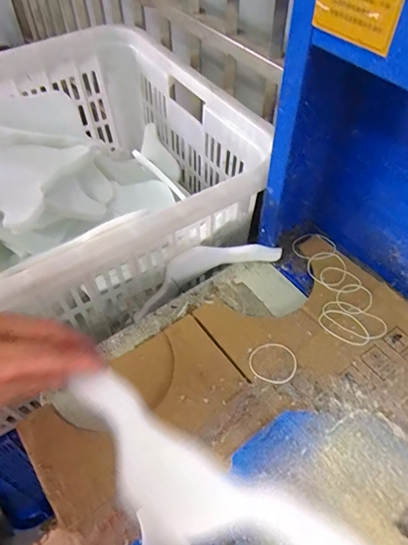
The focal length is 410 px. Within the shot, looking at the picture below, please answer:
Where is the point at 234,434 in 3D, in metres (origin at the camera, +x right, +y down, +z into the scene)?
(0.033, 0.178, 0.447)

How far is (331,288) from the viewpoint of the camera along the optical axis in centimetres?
57.2

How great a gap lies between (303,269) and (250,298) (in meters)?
0.093

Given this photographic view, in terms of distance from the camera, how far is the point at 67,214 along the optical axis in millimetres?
620

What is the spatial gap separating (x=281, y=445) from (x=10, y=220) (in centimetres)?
42.7

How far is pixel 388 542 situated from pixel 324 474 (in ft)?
0.246

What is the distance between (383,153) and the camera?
1.571 feet

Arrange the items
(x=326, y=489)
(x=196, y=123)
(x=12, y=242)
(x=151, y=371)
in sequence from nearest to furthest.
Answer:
(x=326, y=489)
(x=151, y=371)
(x=12, y=242)
(x=196, y=123)

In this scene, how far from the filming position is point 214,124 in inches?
27.50

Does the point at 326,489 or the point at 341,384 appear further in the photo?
the point at 341,384

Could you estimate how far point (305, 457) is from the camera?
42.8cm

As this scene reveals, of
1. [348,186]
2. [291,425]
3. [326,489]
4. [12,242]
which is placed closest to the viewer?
[326,489]

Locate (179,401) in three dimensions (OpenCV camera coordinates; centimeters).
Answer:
(-2.9, 14.9, 47.2)

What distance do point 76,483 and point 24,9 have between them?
1.577 metres

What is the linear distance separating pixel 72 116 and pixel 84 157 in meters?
0.248

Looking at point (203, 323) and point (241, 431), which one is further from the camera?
point (203, 323)

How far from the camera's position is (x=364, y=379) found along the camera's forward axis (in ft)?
1.596

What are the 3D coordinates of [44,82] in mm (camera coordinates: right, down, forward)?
(-324, -386, 826)

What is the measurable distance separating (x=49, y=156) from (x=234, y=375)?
0.492m

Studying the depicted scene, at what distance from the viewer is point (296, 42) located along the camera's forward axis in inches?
15.16

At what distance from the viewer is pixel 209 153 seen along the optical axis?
2.431ft

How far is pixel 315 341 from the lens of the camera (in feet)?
1.708
